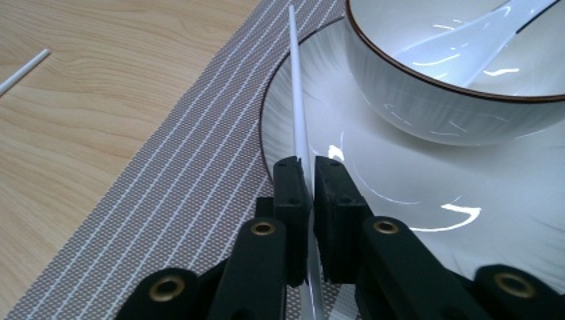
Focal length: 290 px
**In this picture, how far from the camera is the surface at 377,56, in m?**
approximately 0.114 m

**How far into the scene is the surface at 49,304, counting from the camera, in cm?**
approximately 15.4 cm

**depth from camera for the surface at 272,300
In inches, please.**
approximately 1.9 in

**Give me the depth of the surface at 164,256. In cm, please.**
approximately 16.0 cm

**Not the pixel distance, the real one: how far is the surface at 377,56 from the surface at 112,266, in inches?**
approximately 6.8 in

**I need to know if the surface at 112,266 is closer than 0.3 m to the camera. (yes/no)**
yes

